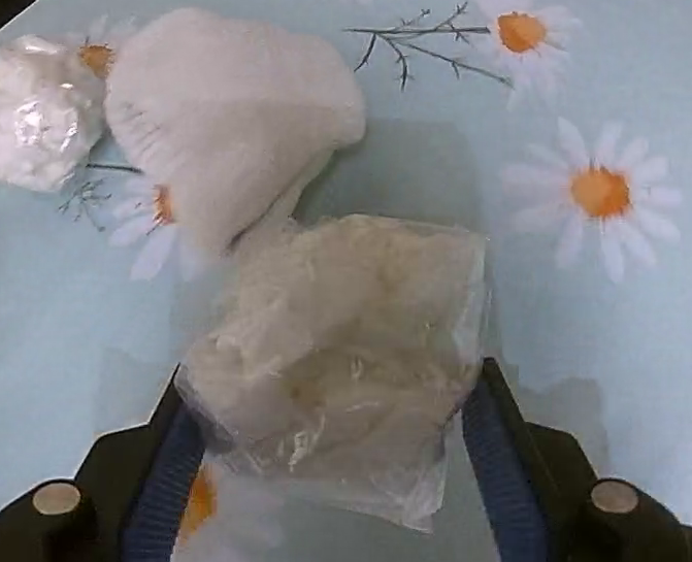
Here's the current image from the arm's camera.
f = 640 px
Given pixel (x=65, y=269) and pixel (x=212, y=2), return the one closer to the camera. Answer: Pixel (x=65, y=269).
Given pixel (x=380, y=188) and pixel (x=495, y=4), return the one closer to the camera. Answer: Pixel (x=380, y=188).
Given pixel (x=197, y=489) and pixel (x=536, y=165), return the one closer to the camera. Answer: Pixel (x=197, y=489).
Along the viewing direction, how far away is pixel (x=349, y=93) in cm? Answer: 17.6cm.
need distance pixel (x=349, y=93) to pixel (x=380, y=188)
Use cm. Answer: 3.2cm.
